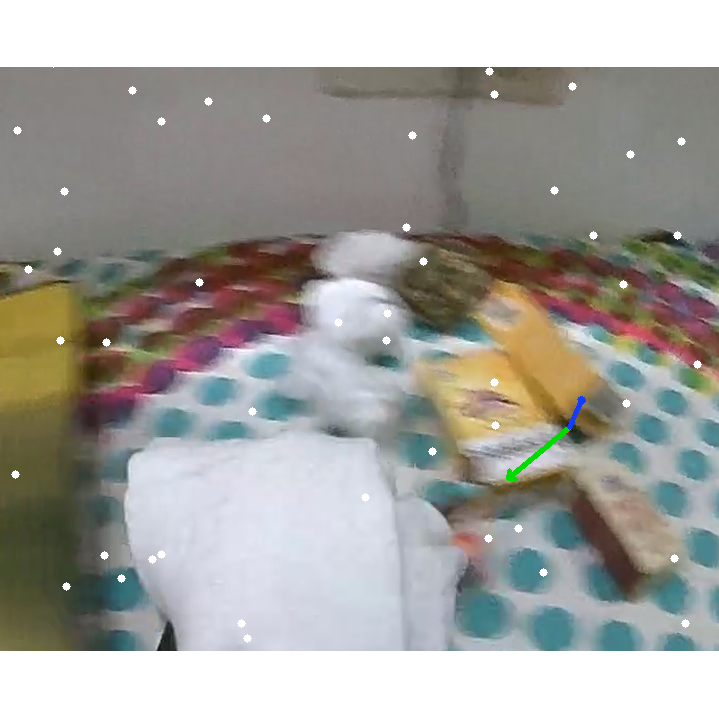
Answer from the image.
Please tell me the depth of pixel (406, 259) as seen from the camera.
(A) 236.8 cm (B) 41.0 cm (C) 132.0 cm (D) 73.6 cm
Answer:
(B)
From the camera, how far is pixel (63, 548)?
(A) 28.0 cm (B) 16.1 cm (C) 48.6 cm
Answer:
(A)
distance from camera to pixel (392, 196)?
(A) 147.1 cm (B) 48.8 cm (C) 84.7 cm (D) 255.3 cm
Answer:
(B)
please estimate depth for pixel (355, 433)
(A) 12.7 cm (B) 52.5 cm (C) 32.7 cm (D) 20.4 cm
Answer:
(C)
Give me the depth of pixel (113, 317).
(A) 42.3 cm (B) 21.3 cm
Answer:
(A)
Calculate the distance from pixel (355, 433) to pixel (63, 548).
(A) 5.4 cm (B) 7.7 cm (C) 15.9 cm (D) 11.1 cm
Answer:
(C)
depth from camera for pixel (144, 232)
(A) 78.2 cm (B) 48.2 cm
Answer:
(B)
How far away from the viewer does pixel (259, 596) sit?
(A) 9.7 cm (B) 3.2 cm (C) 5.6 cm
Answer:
(A)
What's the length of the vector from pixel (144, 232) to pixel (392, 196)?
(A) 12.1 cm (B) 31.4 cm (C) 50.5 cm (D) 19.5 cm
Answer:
(D)
